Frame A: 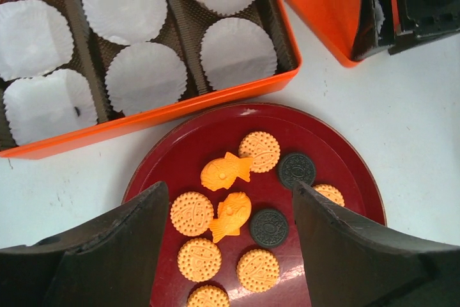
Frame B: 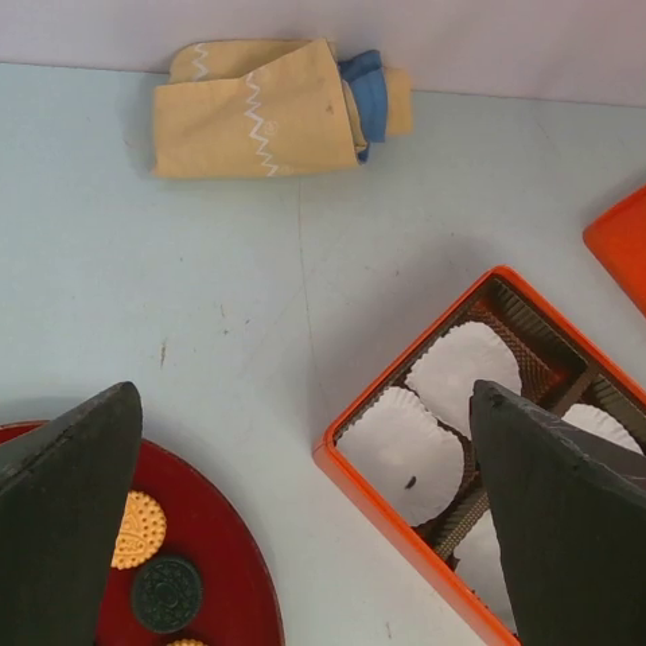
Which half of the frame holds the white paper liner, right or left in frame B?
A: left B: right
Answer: B
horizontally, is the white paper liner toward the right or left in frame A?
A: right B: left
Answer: B
